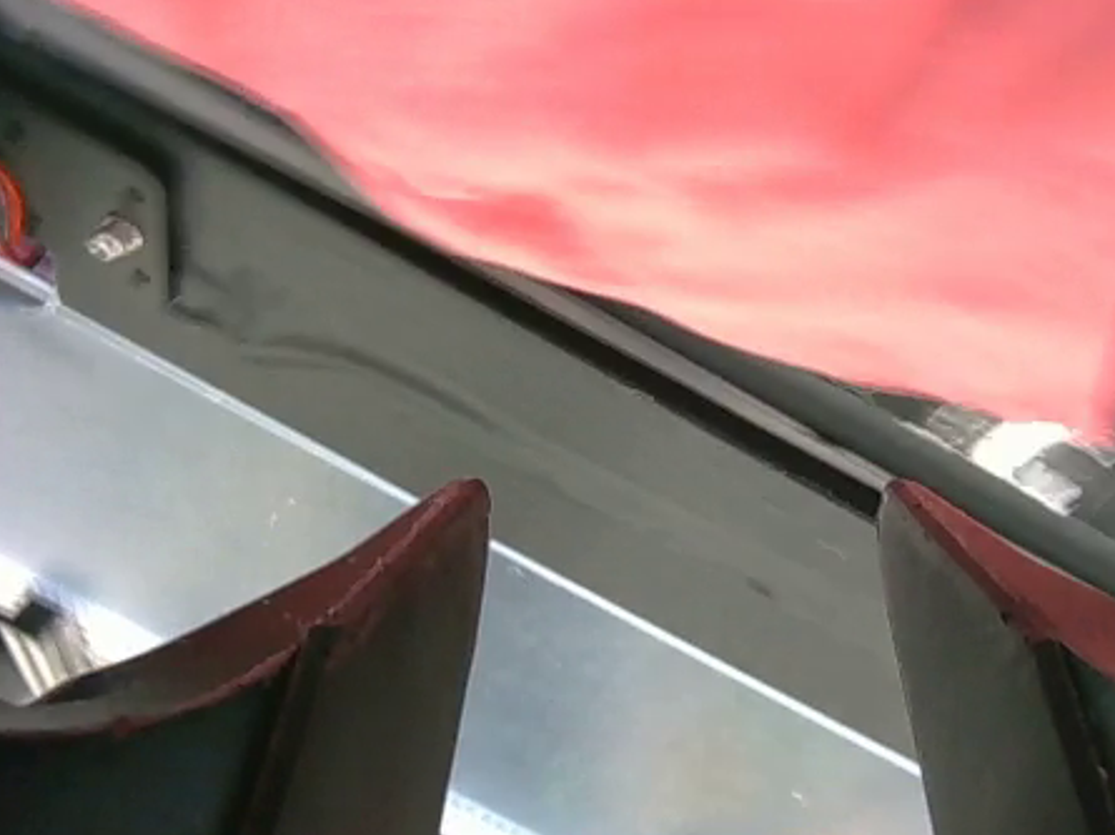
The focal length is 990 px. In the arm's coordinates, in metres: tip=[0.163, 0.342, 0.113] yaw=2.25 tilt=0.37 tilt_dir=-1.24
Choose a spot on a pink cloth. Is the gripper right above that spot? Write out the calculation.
Pink cloth: at (868, 71)
Going straight down, the gripper lands at: (832, 186)
Gap right in the image ≈ 0.009 m
Gap up in the image ≈ 0.038 m
Image right, in the arm's axes = (cos(yaw), sin(yaw)) = (cos(2.25), sin(2.25)) = (-0.628, 0.778)
Image up, in the arm's axes = (-sin(yaw), cos(yaw)) = (-0.778, -0.628)
Move = gap right × image right + gap up × image up = 0.009 × (-0.628, 0.778) + 0.038 × (-0.778, -0.628) = (-0.035, -0.017) m
Goal = tip + move = (0.163, 0.342) + (-0.035, -0.017) = (0.128, 0.325) m
Length of the move = √((-0.035)² + (-0.017)²) = 0.039 m
Lined up (within 0.02 m)? 0.039 ≥ 0.02, so no
